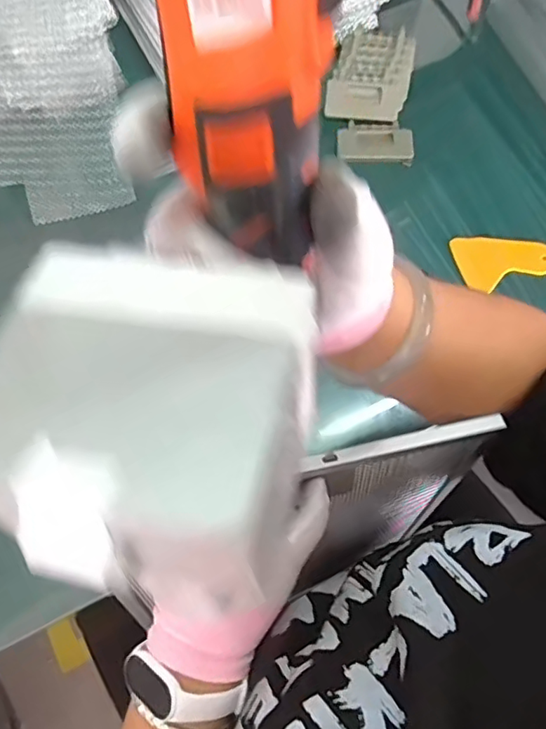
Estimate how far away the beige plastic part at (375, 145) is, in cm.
64.9
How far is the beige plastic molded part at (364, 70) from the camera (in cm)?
66.6
